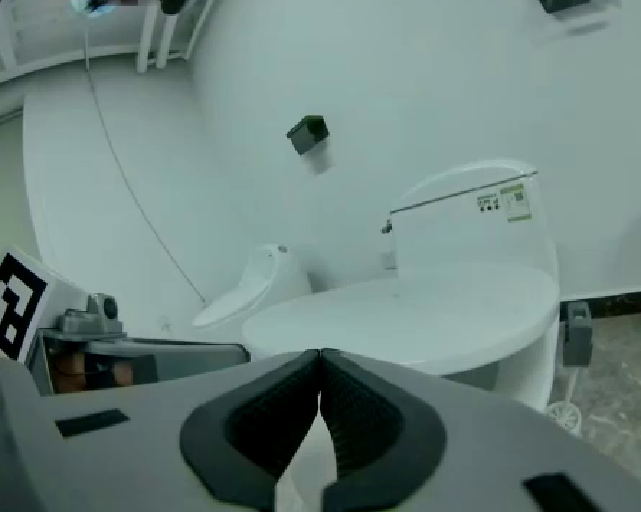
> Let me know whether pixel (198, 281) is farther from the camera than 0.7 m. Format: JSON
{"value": true}
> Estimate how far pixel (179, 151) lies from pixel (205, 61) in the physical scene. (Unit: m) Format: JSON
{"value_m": 0.84}
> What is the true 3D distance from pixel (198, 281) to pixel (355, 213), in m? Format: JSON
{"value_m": 1.27}
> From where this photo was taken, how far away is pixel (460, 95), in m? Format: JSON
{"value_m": 0.53}
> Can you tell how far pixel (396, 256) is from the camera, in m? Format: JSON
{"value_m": 0.59}
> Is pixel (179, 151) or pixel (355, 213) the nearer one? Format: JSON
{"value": "pixel (355, 213)"}
